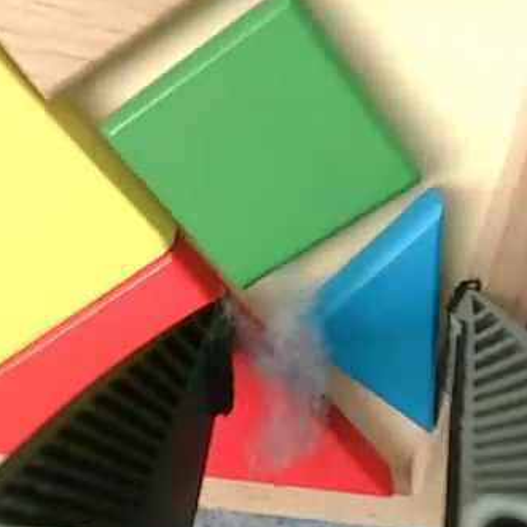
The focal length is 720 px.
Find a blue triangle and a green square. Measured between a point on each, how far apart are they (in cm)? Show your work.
Blue triangle: at (378, 308), depth ~ 12.4 cm
Green square: at (261, 142), depth ~ 10.9 cm
Offset in the image plane ~ 3.4 cm
Depth offset = 12.4 - 10.9 = 1.5 cm
Distance = sqrt(offset in the image plane**2 + depth offset**2) = sqrt(3.4**2 + 1.5**2) = 3.7 cm
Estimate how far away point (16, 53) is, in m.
0.105
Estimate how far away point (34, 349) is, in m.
0.128
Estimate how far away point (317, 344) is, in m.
0.123
